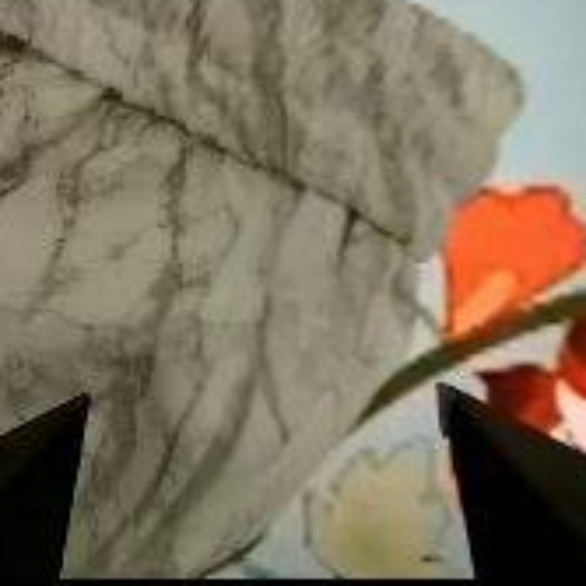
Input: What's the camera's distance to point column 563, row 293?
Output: 0.234 m
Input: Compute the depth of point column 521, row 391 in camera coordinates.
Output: 0.239 m
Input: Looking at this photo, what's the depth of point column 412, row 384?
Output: 0.239 m
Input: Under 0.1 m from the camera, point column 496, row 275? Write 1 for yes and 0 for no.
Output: 0
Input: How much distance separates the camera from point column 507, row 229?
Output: 0.232 m
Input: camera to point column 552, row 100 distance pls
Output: 0.226 m
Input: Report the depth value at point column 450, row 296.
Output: 0.235 m
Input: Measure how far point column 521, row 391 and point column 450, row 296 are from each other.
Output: 0.033 m
